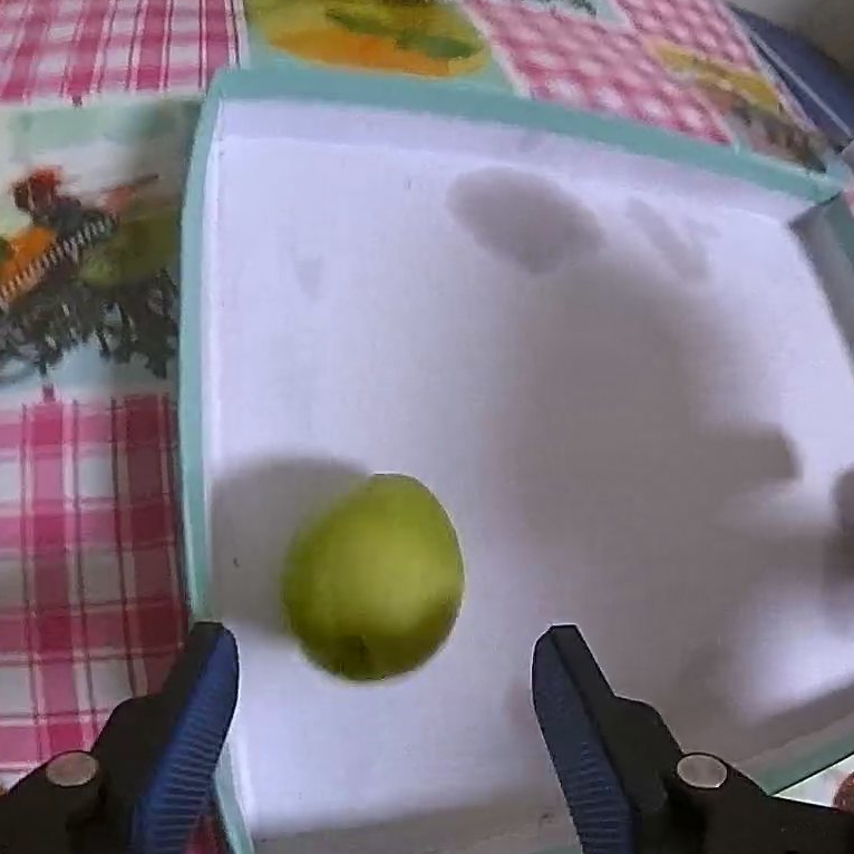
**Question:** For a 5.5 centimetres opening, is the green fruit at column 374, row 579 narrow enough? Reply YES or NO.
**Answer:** YES

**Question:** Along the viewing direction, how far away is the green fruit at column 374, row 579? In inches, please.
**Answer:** 5.1 inches

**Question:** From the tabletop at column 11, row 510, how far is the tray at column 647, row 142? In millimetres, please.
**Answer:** 255 millimetres

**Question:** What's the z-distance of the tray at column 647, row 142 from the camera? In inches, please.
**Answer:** 9.3 inches

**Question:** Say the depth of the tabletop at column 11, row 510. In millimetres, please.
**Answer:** 155 millimetres

